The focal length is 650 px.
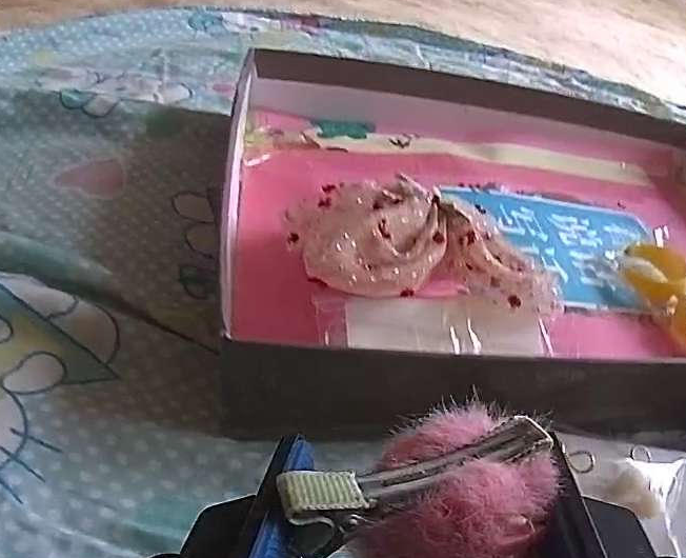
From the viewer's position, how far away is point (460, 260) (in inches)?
8.55

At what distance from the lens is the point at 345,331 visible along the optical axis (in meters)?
0.204

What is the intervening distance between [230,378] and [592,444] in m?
0.110

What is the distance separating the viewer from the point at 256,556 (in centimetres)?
8.4

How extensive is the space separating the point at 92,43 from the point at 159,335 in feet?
0.940

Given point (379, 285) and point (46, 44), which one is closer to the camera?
point (379, 285)

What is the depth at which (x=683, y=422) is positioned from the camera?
0.207 meters

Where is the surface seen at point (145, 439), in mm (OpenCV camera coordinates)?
(-58, 46, 179)

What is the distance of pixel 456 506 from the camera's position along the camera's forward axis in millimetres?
96

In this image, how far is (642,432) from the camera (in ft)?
0.676

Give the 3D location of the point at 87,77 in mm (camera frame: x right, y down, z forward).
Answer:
(-161, -125, 370)

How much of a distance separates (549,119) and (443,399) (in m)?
0.255

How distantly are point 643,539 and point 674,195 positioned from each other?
35.0cm

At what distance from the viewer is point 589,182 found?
35.9 cm

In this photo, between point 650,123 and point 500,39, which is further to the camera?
point 500,39

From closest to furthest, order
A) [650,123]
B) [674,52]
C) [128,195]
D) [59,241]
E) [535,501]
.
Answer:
[535,501]
[59,241]
[128,195]
[650,123]
[674,52]

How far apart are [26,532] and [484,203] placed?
244 mm

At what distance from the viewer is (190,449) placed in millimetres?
179

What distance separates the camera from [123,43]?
1.355 feet

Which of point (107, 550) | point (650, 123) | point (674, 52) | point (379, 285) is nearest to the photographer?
point (107, 550)

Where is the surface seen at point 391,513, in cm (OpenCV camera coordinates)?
(0.7, 3.7, 9.8)

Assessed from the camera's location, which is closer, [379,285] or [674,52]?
[379,285]
